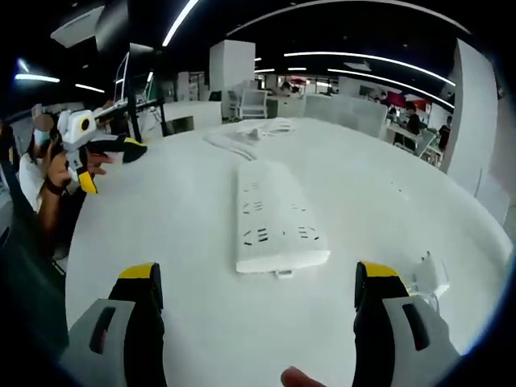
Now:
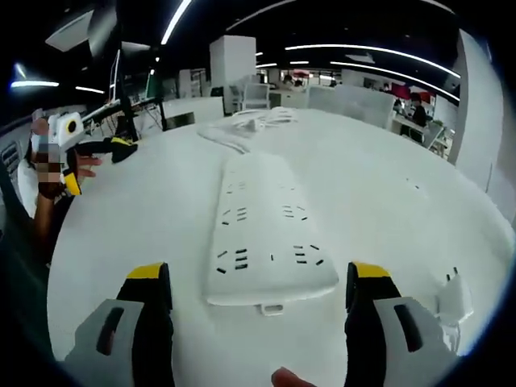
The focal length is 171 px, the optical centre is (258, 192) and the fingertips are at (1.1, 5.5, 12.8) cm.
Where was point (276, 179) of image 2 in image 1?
[284, 181]
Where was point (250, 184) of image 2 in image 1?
[261, 185]
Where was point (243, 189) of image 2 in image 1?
[257, 188]
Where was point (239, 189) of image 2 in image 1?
[253, 188]
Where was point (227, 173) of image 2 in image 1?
[240, 176]
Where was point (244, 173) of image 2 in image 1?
[254, 176]
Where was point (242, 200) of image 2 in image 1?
[257, 196]
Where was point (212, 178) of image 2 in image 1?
[220, 182]
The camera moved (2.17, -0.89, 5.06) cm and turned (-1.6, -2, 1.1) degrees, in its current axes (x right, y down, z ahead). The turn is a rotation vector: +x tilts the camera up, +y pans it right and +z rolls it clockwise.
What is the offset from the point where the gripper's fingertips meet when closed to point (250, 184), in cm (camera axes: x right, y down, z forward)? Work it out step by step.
Match in image 1: (261, 185)
Lens distortion: small
With the camera's turn undone = (261, 185) rotated by (1.6, 2, -1.1) degrees = (267, 180)
Shift in x = 267 - 250 = 17 px
Pixels from centre = 267 - 258 = 9 px
Depth = (focal length * move right - pixels from centre * move ahead) / shift = (171 * 2.17 - 9 * 5.06) / 17 = (371.07 - 45.54) / 17 = 325.53 / 17 = 19.1 cm
Right of the camera = (x - centre x) * depth / focal length = (250 - 258) * 19.1 / 171 = -0.9 cm
Down from the camera = (y - centre y) * depth / focal length = (184 - 192) * 19.1 / 171 = -0.9 cm
Offset = (right, down, depth) - fingertips = (-0.9, -0.9, 19.1) - (1.1, 5.5, 12.8) = (-2.0, -6.4, 6.3) cm
Would closing now pinch that exact spot? no
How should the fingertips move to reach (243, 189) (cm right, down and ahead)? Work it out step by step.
Match in image 1: (257, 188)
Lens distortion: small
With the camera's turn undone = (257, 188) rotated by (1.6, 2, -1.1) degrees = (263, 183)
Shift in x = 263 - 243 = 20 px
Pixels from centre = 263 - 258 = 5 px
Depth = (focal length * move right - pixels from centre * move ahead) / shift = (171 * 2.17 - 5 * 5.06) / 20 = (371.07 - 25.3) / 20 = 345.77 / 20 = 17.3 cm
Right of the camera = (x - centre x) * depth / focal length = (243 - 258) * 17.3 / 171 = -1.5 cm
Down from the camera = (y - centre y) * depth / focal length = (189 - 192) * 17.3 / 171 = -0.3 cm
Offset = (right, down, depth) - fingertips = (-1.5, -0.3, 17.3) - (1.1, 5.5, 12.8) = (-2.6, -5.8, 4.5) cm
Would closing now pinch that exact spot? no
